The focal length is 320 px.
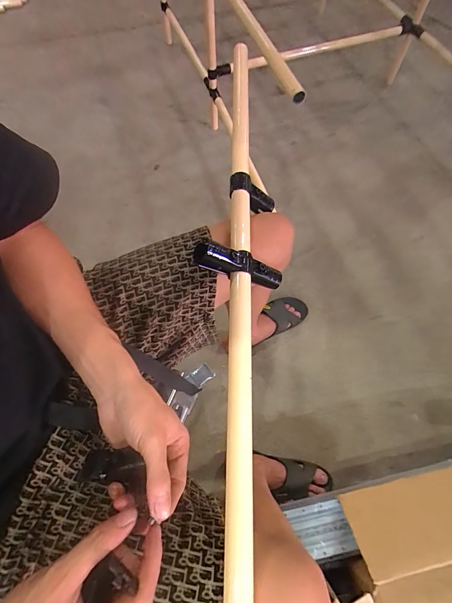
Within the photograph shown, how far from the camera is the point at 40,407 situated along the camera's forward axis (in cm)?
32.5

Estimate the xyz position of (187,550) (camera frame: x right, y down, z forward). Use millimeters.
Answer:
(-39, 250, 329)

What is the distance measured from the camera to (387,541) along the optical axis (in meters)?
0.569

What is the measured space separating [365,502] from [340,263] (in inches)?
26.83

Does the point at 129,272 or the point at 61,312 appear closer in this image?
the point at 61,312

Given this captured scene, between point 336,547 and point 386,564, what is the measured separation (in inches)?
3.60

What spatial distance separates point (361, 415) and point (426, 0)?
1720mm

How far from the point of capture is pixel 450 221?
1117mm

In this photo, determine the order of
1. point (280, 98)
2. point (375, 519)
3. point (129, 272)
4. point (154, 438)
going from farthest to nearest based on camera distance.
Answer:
point (280, 98)
point (375, 519)
point (129, 272)
point (154, 438)

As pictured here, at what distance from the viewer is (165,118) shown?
1.361 meters

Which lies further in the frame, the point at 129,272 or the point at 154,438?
the point at 129,272

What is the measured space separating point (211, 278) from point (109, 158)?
1020 millimetres

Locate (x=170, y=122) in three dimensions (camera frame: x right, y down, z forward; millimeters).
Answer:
(-234, -760, 1343)

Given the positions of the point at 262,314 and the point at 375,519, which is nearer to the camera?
the point at 375,519

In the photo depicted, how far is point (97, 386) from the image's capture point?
335 mm

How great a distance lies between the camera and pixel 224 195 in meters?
1.115

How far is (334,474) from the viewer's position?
2.564 ft

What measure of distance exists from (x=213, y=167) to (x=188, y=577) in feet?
3.800

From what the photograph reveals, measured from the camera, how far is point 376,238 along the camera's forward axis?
1.096 meters

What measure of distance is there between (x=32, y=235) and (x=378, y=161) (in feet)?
4.095

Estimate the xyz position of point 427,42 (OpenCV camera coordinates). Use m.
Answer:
(0.821, -1.056, 1.271)

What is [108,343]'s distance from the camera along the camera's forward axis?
0.351 metres

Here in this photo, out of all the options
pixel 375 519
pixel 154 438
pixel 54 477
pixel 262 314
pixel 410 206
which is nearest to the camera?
pixel 154 438
